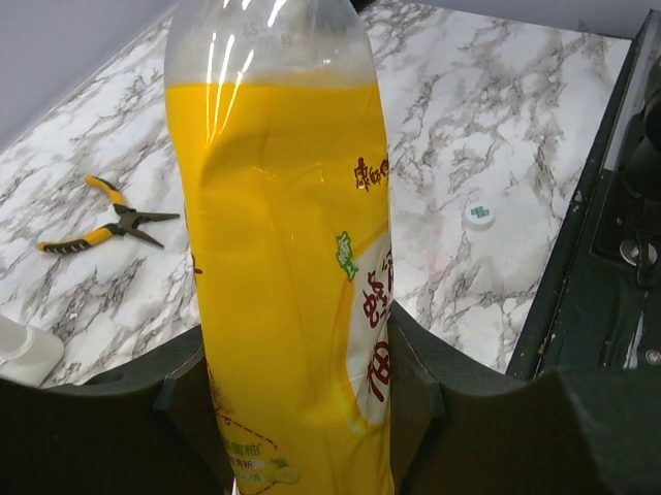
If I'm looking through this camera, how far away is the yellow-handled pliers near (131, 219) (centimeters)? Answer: It's 46.5 cm away.
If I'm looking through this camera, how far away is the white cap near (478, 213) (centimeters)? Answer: It's 40.9 cm away.
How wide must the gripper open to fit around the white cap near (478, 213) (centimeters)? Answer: The white cap near (478, 213): about 2.9 cm.
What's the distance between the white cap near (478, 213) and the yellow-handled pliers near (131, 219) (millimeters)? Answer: Around 384 mm.
